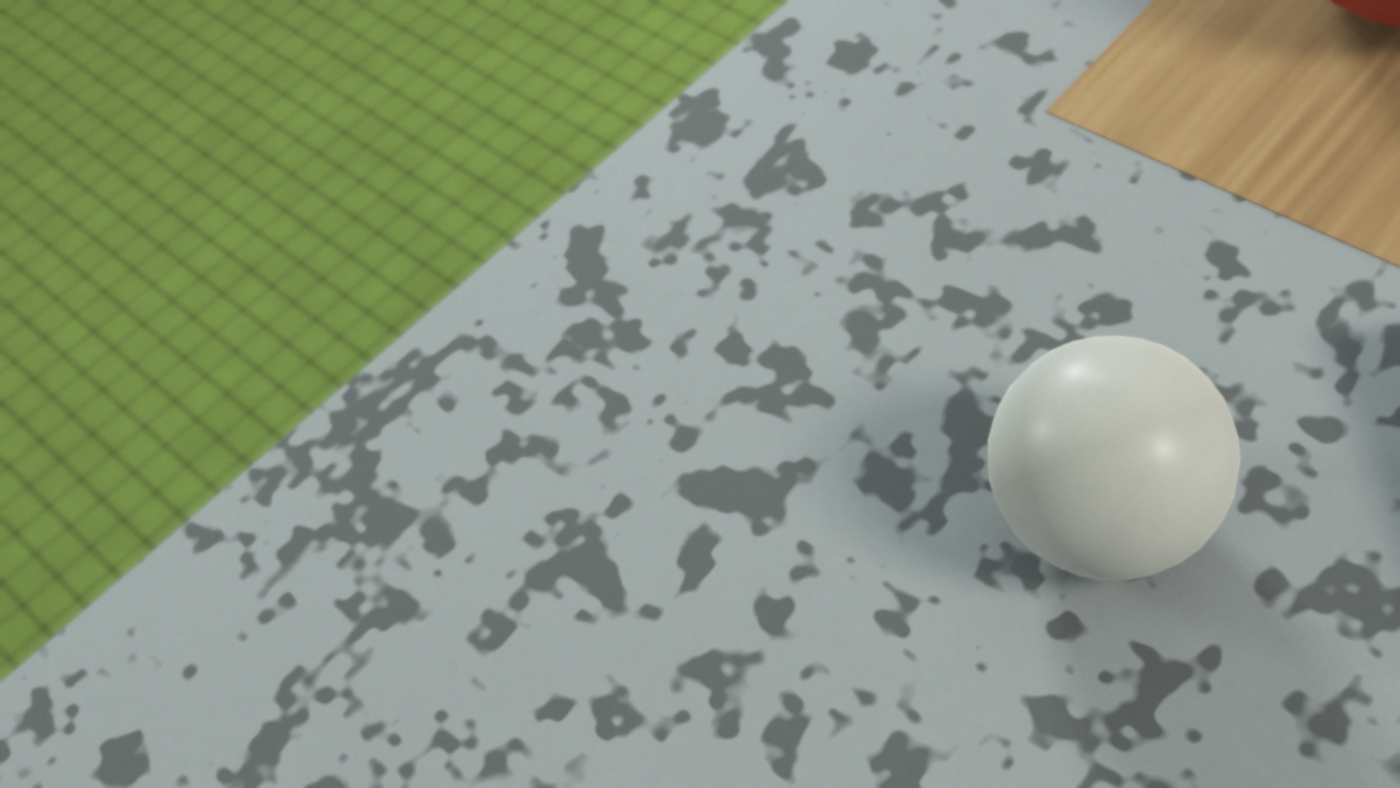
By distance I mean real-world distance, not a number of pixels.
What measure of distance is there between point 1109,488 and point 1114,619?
0.110 feet

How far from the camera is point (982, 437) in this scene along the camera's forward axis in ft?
0.966

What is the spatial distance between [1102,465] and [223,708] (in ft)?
0.521

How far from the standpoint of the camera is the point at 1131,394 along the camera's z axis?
0.247 metres

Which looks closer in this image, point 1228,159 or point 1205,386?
point 1205,386

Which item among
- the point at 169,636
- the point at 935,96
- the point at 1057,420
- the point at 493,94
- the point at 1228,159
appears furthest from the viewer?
the point at 493,94

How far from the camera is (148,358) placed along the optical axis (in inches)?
64.38

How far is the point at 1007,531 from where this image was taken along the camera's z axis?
282mm

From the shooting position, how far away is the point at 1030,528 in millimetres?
256

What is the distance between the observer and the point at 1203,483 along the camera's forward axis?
0.809 feet

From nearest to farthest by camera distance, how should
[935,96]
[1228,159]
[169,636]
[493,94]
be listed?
[169,636], [1228,159], [935,96], [493,94]

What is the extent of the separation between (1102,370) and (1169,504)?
23 millimetres

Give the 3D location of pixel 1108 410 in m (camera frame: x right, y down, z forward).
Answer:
(0.062, 0.003, 0.246)

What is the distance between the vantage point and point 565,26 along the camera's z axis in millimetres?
1835

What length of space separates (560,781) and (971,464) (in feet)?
0.301

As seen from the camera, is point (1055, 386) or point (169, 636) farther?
point (169, 636)

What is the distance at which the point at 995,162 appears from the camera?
13.18 inches

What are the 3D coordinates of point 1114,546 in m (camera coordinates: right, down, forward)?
(0.064, 0.023, 0.249)

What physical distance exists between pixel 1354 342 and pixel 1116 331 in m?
0.042

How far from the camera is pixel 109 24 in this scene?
199.2 cm

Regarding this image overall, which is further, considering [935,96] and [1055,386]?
[935,96]

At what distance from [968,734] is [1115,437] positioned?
55 mm

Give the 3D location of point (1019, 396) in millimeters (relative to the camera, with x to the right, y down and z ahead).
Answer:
(51, 0, 258)
